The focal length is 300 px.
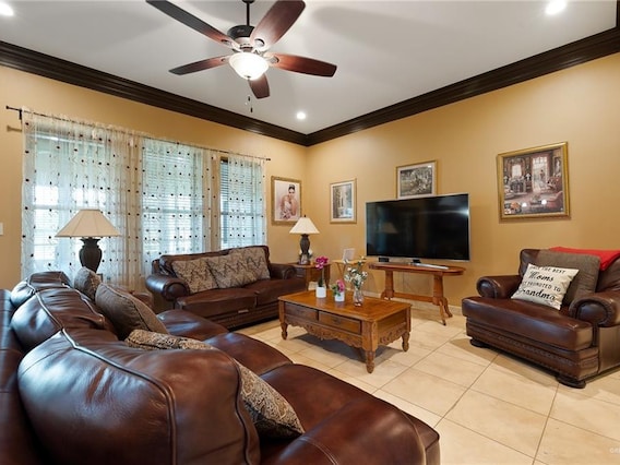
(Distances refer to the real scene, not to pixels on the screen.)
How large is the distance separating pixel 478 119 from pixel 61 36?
4.51 metres

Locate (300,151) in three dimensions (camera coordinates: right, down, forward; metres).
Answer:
(-0.16, -1.55, 5.82)

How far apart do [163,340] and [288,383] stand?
0.66 m

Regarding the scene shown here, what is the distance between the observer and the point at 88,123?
3.53 meters

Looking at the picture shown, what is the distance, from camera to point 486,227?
3676 mm

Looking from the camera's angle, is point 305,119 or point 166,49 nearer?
point 166,49

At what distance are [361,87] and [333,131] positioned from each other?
4.92 ft

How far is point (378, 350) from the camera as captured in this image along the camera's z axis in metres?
2.83

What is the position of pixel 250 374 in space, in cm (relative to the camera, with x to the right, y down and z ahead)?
(-16, 40, 86)

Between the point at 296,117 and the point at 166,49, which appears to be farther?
the point at 296,117

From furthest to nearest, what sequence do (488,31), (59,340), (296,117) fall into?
(296,117)
(488,31)
(59,340)

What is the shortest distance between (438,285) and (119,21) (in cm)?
413

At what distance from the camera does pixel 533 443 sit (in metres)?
1.59

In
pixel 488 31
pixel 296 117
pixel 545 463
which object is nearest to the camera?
pixel 545 463

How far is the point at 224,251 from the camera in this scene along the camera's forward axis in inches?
169

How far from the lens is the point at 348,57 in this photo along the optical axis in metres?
3.19

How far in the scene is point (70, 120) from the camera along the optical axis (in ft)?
11.2

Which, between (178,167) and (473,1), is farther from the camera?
(178,167)

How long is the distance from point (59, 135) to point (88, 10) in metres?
1.40

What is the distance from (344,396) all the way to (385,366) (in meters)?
1.42

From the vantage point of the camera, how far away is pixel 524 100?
11.0 ft

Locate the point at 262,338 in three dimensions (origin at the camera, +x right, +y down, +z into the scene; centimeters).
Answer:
(-50, 113, 326)

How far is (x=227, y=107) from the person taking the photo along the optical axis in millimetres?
4555
